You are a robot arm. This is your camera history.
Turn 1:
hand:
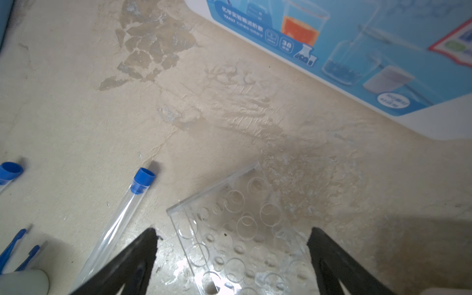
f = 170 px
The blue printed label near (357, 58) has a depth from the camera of 0.11 m.
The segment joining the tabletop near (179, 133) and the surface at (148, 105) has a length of 0.04 m.
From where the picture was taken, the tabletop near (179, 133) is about 0.17 m away.
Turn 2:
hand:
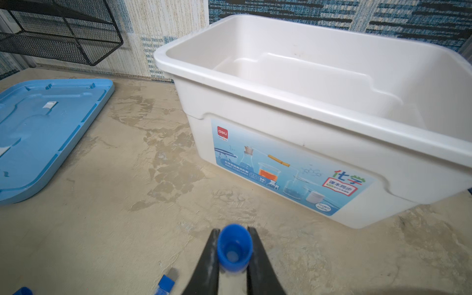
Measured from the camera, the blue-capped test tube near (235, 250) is 0.09 m away.
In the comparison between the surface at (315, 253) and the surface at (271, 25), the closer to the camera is the surface at (315, 253).
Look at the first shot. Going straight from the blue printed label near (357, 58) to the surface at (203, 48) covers 0.14 m.
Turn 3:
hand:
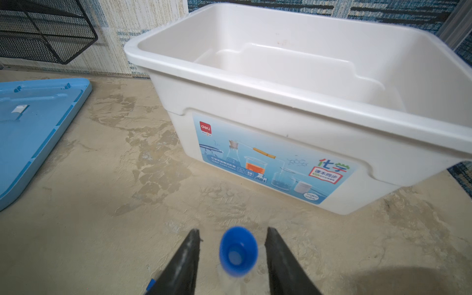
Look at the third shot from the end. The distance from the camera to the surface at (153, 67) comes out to 0.18 m.
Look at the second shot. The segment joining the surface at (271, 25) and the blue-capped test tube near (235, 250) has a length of 0.33 m.
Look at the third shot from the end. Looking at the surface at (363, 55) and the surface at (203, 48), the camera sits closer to the surface at (363, 55).
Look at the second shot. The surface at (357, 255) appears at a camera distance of 0.22 m.
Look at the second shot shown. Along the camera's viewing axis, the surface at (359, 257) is 0.21 m out.
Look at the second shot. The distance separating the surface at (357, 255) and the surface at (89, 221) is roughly 0.36 m.
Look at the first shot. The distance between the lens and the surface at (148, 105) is 0.17 m.
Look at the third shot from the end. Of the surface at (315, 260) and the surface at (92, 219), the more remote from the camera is the surface at (92, 219).
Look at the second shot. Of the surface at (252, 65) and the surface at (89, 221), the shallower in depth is the surface at (89, 221).
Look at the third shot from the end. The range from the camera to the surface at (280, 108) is 0.16 m.
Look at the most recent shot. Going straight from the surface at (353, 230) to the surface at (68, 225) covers 0.38 m.
